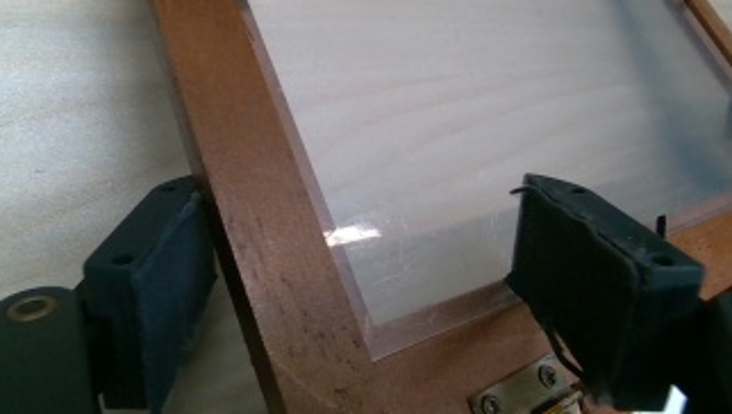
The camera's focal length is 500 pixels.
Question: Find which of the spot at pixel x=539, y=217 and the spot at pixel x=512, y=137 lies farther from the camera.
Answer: the spot at pixel x=512, y=137

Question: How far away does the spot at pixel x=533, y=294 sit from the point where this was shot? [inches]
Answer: 3.5 inches

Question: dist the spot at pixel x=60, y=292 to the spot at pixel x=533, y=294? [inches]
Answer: 2.9 inches

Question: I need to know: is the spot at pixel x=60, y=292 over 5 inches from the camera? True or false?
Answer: false

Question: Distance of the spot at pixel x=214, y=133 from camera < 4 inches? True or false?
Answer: true

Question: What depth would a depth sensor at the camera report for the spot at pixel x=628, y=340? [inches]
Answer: 2.7 inches

